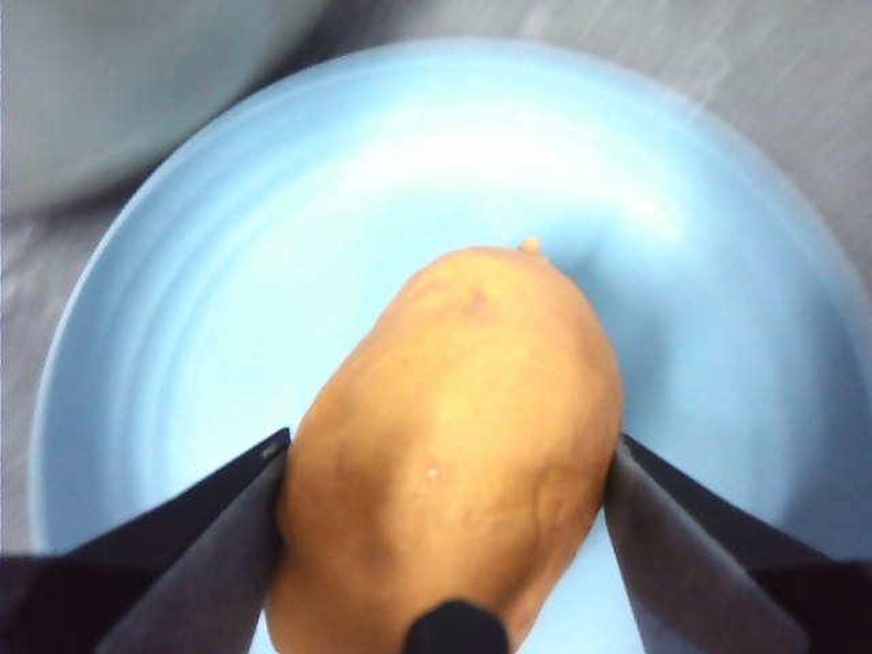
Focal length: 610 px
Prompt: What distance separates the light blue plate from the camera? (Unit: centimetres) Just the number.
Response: 17.7

